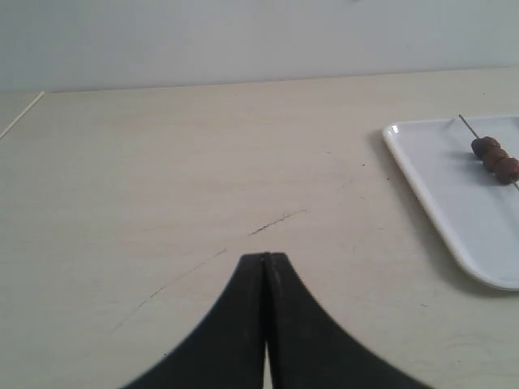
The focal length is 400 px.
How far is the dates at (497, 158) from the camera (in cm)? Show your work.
True size ~ 2.6 cm
Endpoints: (487, 169), (505, 151)
Size in the image = sqrt((505 - 487)**2 + (169 - 151)**2) = 25 px
Distance = focal length * true size / size in the image = 400 * 2.6 / 25 = 41.6 cm
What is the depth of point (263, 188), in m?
0.43
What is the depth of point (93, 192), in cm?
43.9
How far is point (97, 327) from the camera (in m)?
0.30
